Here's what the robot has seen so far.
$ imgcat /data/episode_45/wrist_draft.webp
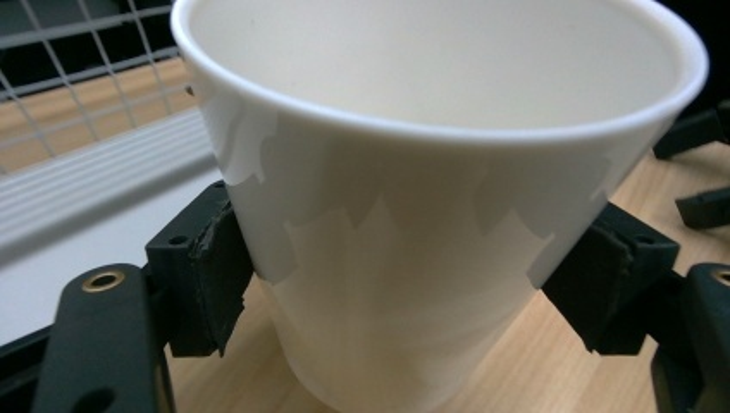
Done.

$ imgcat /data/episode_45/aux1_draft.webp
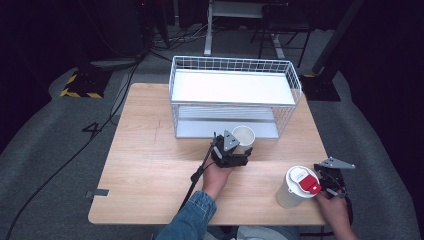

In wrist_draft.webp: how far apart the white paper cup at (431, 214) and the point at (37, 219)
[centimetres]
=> As the crow flies, the white paper cup at (431, 214) to the point at (37, 219) is 23.1cm.
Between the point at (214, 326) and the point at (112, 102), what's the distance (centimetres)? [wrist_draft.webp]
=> The estimated distance from the point at (112, 102) to the point at (214, 326) is 31.5cm.
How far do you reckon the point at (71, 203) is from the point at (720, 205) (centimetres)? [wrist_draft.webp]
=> The segment joining the point at (71, 203) and the point at (720, 205) has a length of 35.8cm.
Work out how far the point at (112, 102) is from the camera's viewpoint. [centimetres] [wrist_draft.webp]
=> The point at (112, 102) appears at a camera distance of 30.8cm.
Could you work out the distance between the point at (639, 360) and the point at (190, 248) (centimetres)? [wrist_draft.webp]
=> The straight-line distance between the point at (639, 360) and the point at (190, 248) is 19.2cm.
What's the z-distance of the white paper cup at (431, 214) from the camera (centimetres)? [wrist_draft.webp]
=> The white paper cup at (431, 214) sits 4.3cm from the camera.
